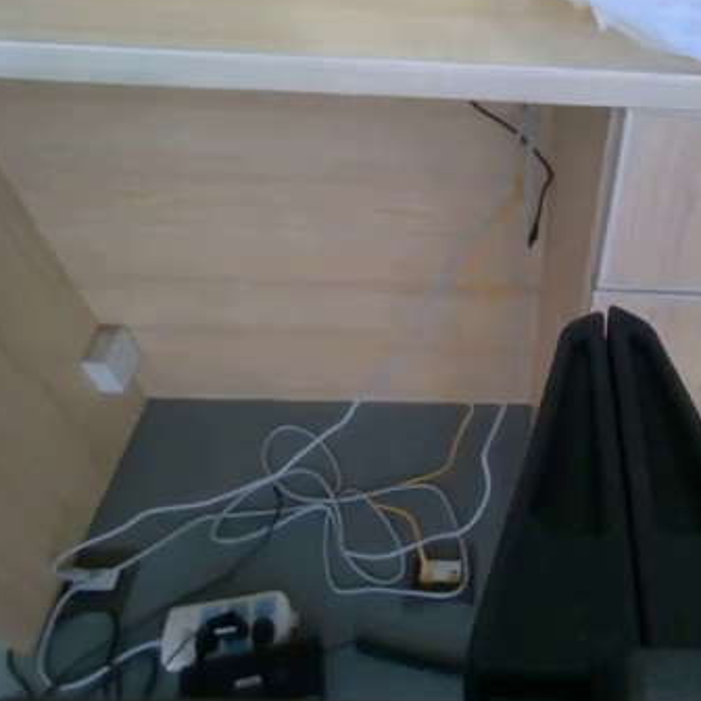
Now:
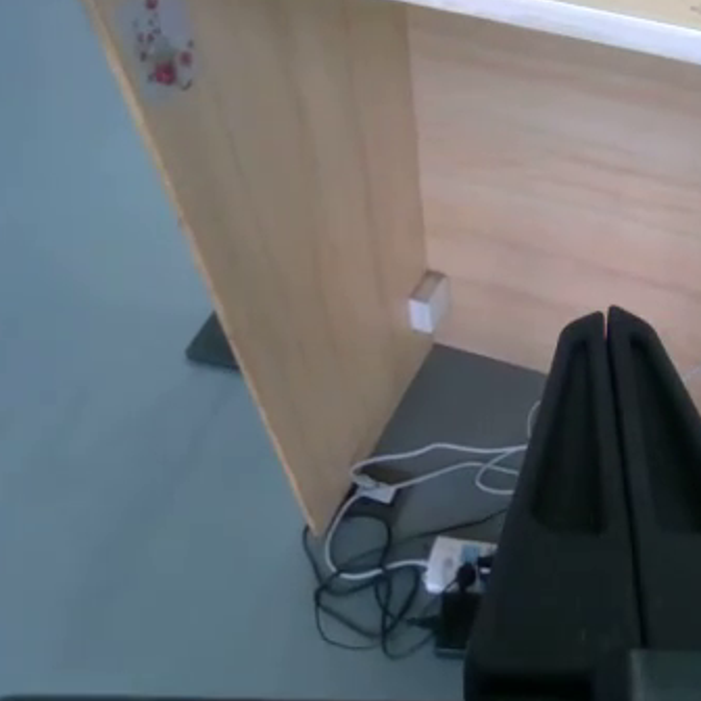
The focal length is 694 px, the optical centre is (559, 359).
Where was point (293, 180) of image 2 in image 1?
out of view
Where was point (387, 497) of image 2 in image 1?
[109, 583]
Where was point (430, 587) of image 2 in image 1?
[170, 667]
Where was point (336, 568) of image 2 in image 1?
[53, 681]
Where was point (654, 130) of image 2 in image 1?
[257, 131]
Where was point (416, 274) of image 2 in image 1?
[83, 333]
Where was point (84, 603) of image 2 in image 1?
out of view
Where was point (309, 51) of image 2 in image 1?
out of view
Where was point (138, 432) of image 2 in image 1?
out of view
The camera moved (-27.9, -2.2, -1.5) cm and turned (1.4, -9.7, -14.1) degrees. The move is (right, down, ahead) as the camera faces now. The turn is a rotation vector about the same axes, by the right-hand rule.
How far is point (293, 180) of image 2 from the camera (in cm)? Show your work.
Same point in image 1: out of view, so can't triangulate
Estimated depth ~ 75.0 cm
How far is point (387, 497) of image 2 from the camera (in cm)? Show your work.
Same point in image 1: (109, 583)
Lens distortion: small
Without the rotation = (109, 583) rotated by (-1.4, 9.7, 14.1) degrees = (220, 487)
Shift in x = 220 - 387 = -167 px
Pixels from centre = 220 - 559 = -339 px
Depth = (focal length * move right - pixels from centre * move ahead) / shift = (694 * (-27.9) - (-339) * (-1.5)) / (-167) = (-19362.6 - 508.5) / (-167) = -19871.1 / (-167) = 119.0 cm
